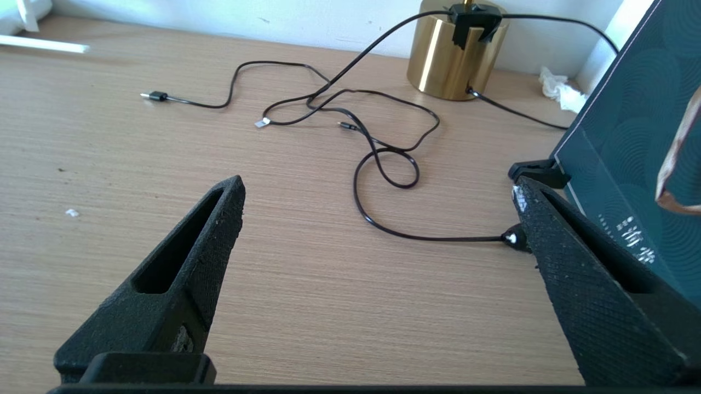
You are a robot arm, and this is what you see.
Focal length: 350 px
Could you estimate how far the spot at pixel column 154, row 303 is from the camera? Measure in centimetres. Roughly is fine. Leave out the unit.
7
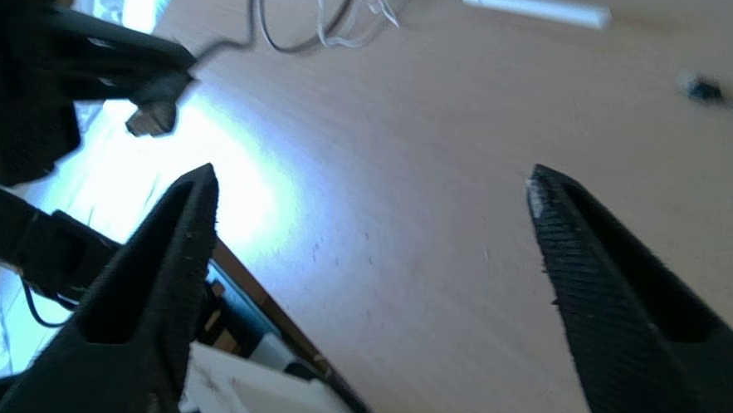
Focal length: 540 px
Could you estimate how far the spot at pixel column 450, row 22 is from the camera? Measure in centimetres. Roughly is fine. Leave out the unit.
62
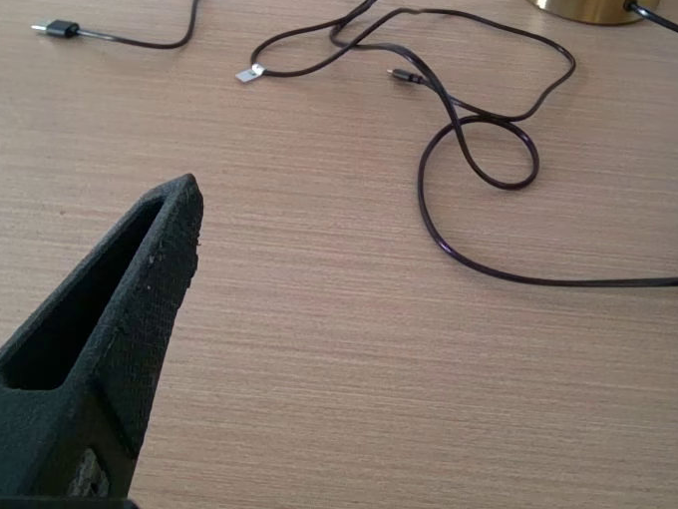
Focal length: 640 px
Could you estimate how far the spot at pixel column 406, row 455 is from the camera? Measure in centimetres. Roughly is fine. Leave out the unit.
28
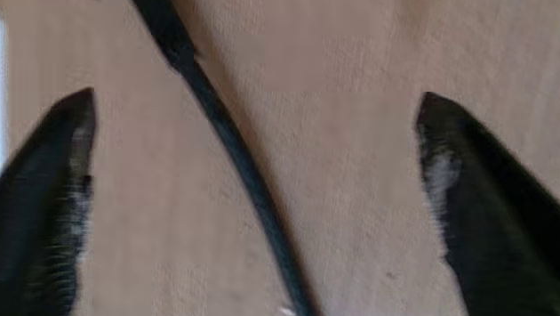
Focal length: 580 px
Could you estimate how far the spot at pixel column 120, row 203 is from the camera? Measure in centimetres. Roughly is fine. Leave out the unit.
16
